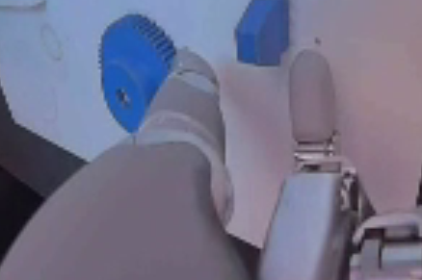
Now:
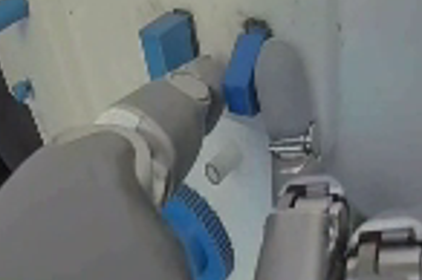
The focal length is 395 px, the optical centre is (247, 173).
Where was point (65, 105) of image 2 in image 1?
out of view
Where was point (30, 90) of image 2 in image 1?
out of view
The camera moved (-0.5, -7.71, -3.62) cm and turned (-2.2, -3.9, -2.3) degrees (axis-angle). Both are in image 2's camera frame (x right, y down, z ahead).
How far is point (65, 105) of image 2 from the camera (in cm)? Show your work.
Match in image 1: out of view, so can't triangulate
Depth ~ 26.6 cm
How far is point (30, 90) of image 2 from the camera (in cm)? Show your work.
Match in image 1: out of view, so can't triangulate
Depth ~ 28.6 cm
